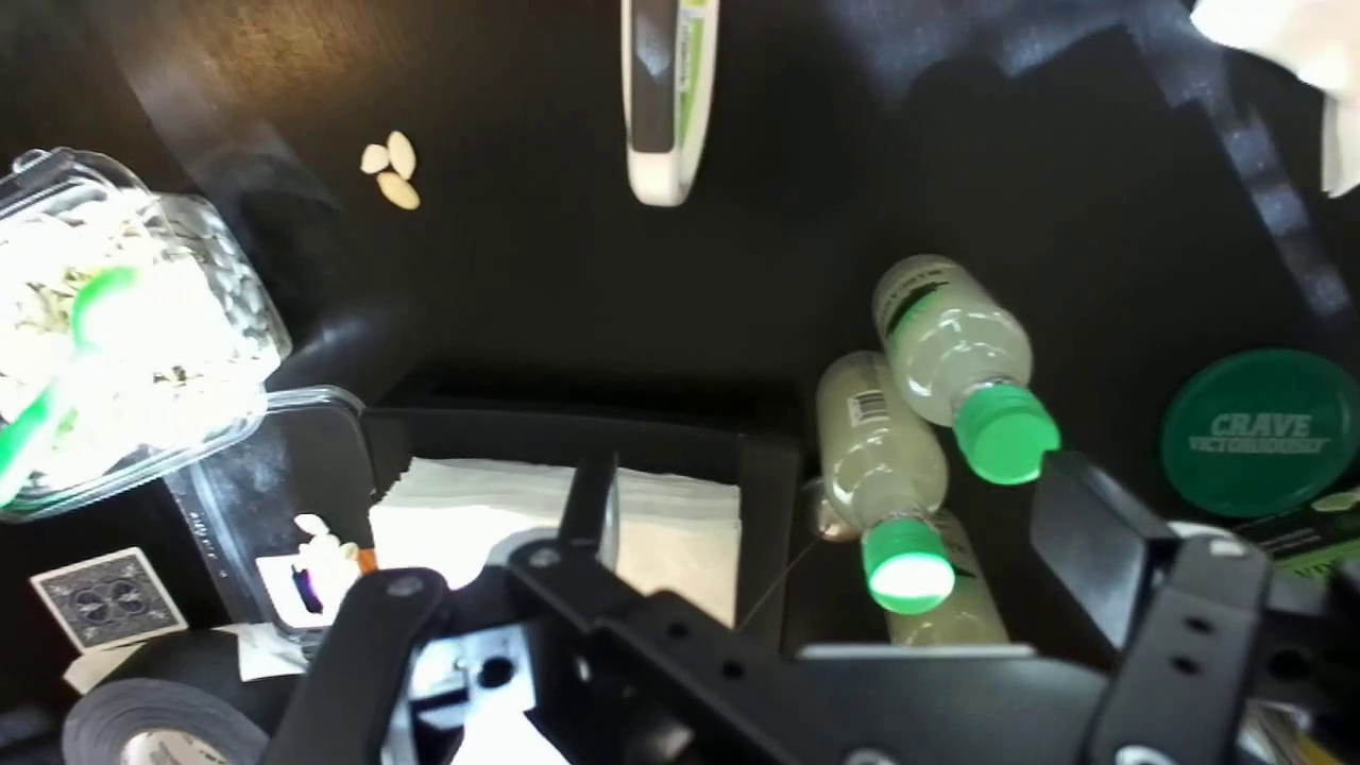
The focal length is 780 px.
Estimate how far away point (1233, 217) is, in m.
0.344
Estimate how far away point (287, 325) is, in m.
0.423
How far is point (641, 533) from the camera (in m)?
0.344
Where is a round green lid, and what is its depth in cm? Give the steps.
Pixel: (1003, 423)
Endpoints: (967, 461), (1044, 408)
Size in pixels = √((1044 − 967)² + (461 − 408)²) = 93 px
True size ≈ 2.5 cm
Depth = focal length × true size / size in pixels = 780 × 2.5 / 93 = 21.0 cm
